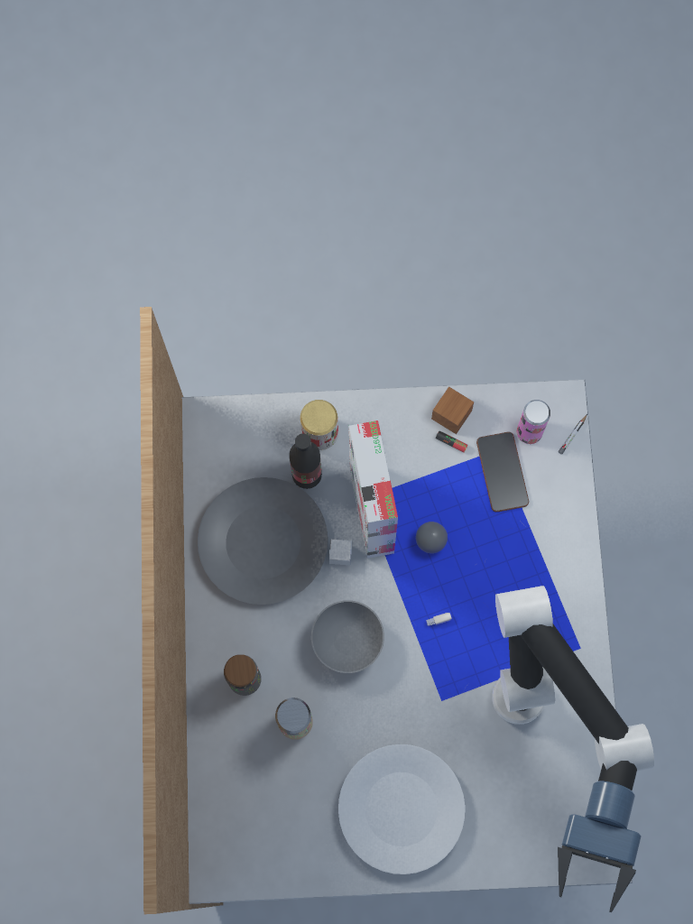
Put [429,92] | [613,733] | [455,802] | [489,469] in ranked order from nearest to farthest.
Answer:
1. [613,733]
2. [455,802]
3. [489,469]
4. [429,92]

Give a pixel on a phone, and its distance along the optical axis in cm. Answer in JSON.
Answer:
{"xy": [503, 472], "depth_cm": 296.4}

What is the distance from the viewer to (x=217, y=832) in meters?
2.78

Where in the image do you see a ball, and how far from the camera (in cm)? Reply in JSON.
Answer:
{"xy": [431, 537], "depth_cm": 287.3}

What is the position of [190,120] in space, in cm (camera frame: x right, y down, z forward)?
(-42.2, -92.5, 400.2)

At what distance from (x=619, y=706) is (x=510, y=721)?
32.46 inches

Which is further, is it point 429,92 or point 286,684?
point 429,92

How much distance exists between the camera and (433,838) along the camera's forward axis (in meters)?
2.77

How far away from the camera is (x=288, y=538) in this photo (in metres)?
2.94

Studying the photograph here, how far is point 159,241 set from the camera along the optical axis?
153.69 inches

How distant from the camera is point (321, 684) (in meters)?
2.86

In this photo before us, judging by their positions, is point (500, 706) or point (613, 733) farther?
point (500, 706)

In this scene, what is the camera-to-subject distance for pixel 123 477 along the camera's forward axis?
12.221 feet

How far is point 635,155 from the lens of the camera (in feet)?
13.00

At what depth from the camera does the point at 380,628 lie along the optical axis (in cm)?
284.4

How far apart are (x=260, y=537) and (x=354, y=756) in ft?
1.53

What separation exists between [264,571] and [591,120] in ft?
5.81

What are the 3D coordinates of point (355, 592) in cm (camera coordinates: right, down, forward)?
(1.9, 25.7, 290.7)

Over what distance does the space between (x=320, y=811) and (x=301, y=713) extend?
8.36 inches
